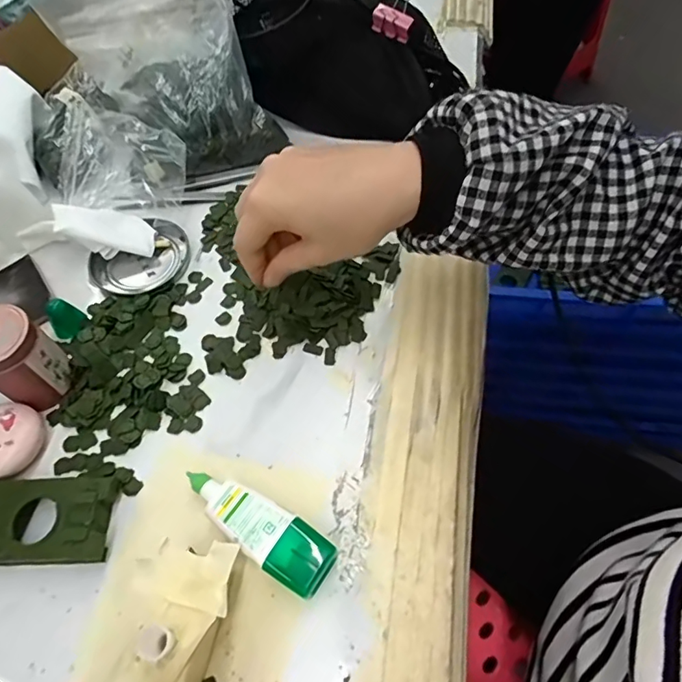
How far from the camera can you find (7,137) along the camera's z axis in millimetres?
415

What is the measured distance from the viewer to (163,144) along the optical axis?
38.5cm

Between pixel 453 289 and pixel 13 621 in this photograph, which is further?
pixel 453 289

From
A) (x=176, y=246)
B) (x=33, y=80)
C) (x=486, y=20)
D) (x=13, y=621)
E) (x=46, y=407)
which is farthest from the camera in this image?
(x=486, y=20)

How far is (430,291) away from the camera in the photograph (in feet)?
1.209

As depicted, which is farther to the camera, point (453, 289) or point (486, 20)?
point (486, 20)

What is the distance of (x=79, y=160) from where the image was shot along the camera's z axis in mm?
430

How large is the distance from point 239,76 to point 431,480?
361mm

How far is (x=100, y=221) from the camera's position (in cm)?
39.7

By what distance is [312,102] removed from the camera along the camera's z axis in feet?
1.524

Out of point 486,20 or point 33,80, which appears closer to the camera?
point 33,80

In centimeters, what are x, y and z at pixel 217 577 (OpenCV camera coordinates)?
(-6.2, 11.9, 24.7)

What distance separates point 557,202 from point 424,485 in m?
0.179

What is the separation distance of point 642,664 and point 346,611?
139mm

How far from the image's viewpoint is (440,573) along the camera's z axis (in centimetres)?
27.5

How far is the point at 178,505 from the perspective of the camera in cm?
29.7

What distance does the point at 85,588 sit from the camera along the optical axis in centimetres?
27.6

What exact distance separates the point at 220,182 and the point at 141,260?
0.338ft

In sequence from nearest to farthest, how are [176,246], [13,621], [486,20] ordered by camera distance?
[13,621]
[176,246]
[486,20]

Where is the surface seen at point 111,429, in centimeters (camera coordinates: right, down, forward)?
(-15.2, 5.9, 32.5)

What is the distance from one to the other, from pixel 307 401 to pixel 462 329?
123 millimetres

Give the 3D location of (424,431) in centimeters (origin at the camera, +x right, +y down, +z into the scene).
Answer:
(5.3, 5.8, 31.4)

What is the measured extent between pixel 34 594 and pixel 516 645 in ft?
1.513
